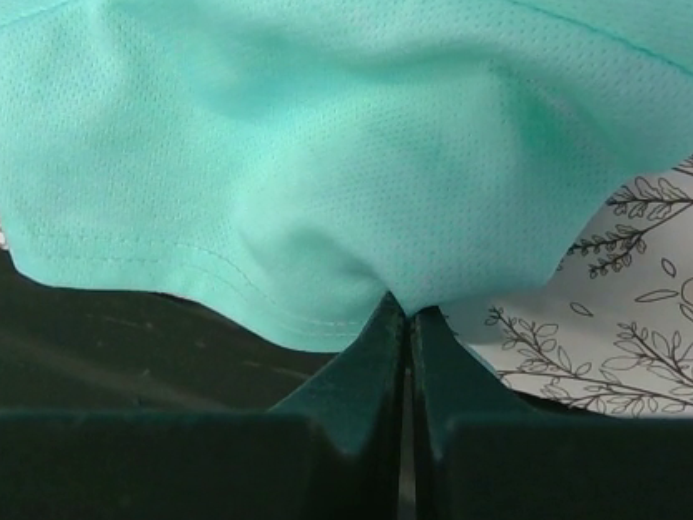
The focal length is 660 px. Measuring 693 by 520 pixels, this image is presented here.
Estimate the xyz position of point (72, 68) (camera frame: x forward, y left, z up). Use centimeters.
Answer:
(15.5, 6.3, 4.4)

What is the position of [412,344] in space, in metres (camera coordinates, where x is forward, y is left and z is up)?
(0.113, -0.012, -0.014)

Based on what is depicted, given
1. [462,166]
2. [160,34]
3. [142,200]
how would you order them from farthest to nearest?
[142,200] > [160,34] > [462,166]

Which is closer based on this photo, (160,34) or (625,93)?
(625,93)

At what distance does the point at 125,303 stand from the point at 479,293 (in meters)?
0.149

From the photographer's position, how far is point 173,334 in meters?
0.238

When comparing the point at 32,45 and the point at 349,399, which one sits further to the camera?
the point at 32,45

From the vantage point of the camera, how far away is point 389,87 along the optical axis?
0.126 m

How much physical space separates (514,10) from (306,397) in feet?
0.236

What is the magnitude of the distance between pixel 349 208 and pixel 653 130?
2.36 inches

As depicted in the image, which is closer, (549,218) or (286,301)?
(549,218)

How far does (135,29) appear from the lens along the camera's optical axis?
0.148 meters

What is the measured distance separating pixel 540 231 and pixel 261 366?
12.7 centimetres

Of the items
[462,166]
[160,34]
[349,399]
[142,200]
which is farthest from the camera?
[142,200]

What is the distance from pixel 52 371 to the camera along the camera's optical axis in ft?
0.964

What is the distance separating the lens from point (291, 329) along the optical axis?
0.171 meters

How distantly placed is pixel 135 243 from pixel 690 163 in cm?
13.6

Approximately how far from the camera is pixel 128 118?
0.159 metres

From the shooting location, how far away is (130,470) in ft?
0.112

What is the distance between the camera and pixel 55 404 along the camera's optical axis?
309 millimetres

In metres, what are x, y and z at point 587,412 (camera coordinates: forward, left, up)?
(0.170, -0.064, -0.041)

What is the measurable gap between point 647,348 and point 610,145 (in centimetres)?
5.9

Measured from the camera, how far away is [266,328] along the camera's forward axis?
175mm
